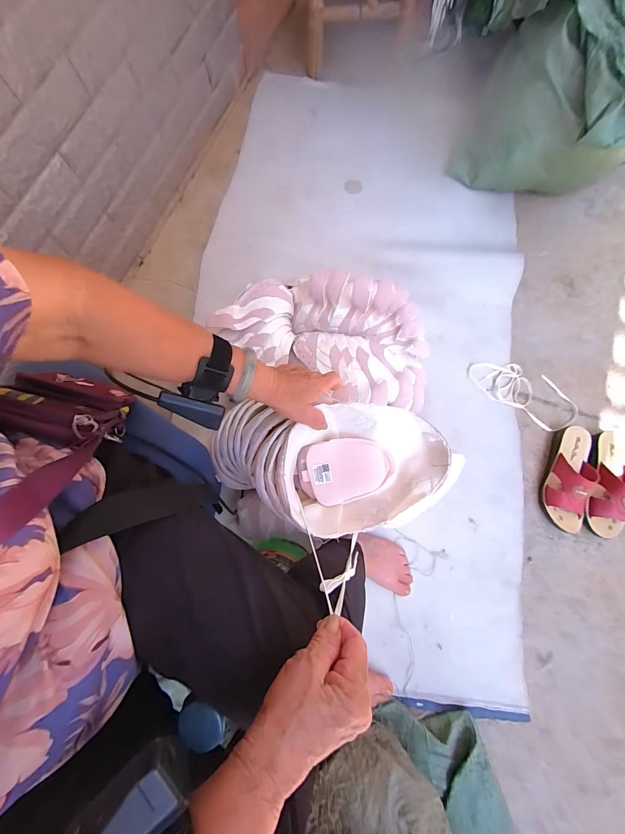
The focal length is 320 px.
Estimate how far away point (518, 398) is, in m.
0.747
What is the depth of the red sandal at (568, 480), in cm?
68.0
